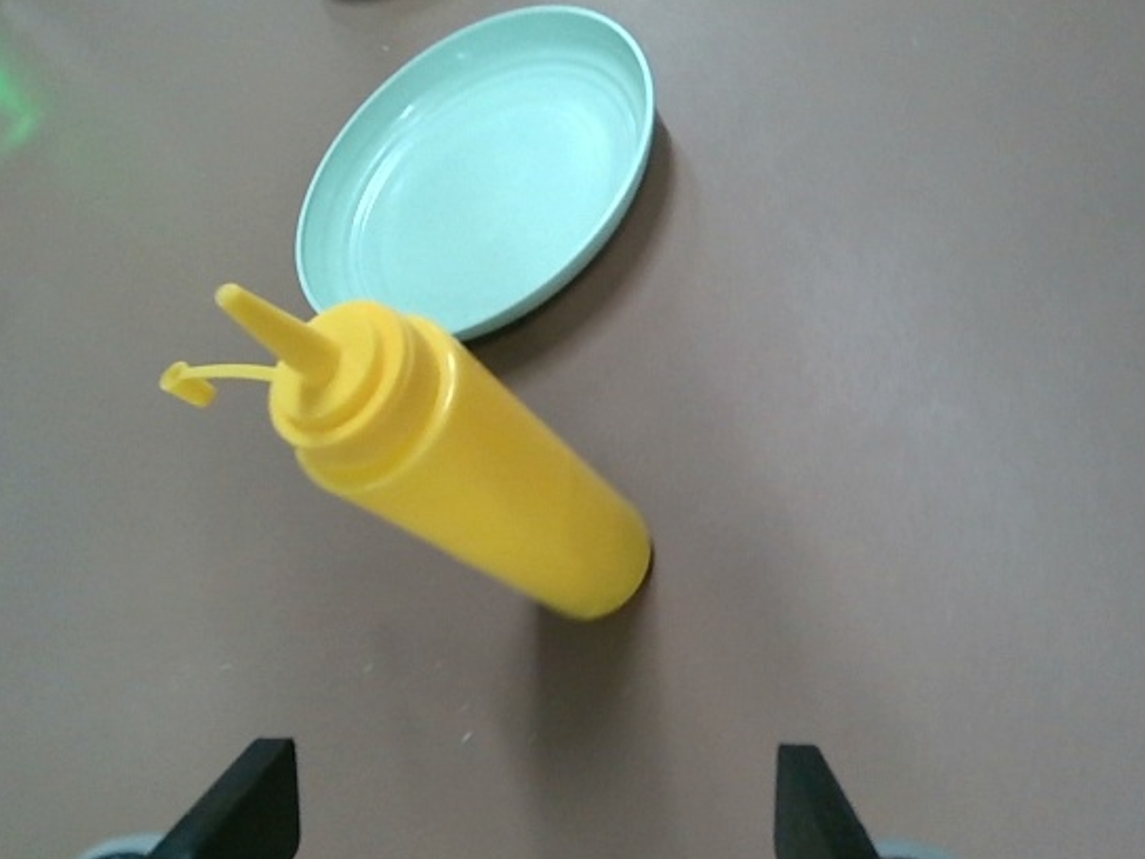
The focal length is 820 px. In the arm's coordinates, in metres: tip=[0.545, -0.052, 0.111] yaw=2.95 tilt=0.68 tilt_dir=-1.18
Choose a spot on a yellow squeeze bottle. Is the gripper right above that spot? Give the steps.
Yellow squeeze bottle: pixel (468, 472)
Where the gripper would land: (709, 789)
Offset right in the picture: about -0.020 m
Offset up in the picture: about 0.067 m
Picture right, in the arm's axes = (cos(yaw), sin(yaw)) = (cos(2.95), sin(2.95)) = (-0.982, 0.190)
Picture up, in the arm's axes = (-sin(yaw), cos(yaw)) = (-0.190, -0.982)
Move = offset right * picture right + offset up * picture up = -0.020 * (-0.982, 0.190) + 0.067 * (-0.190, -0.982) = (0.007, -0.070) m
Goal = tip + move = (0.545, -0.052) + (0.007, -0.070) = (0.552, -0.122) m
Distance to move = sqrt(0.007^2 + (-0.070)^2) = 0.070 m
Lined up (within 0.02 m)? 0.070 >= 0.02, so no
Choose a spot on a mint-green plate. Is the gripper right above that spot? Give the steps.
Mint-green plate: pixel (478, 165)
Where the gripper would land: (709, 789)
Offset right in the picture: about -0.100 m
Offset up in the picture: about 0.302 m
Picture right, in the arm's axes = (cos(yaw), sin(yaw)) = (cos(2.95), sin(2.95)) = (-0.982, 0.190)
Picture up, in the arm's axes = (-sin(yaw), cos(yaw)) = (-0.190, -0.982)
Move = offset right * picture right + offset up * picture up = -0.100 * (-0.982, 0.190) + 0.302 * (-0.190, -0.982) = (0.041, -0.316) m
Goal = tip + move = (0.545, -0.052) + (0.041, -0.316) = (0.586, -0.368) m
Distance to move = sqrt(0.041^2 + (-0.316)^2) = 0.319 m
Lined up (within 0.02 m)? 0.319 >= 0.02, so no
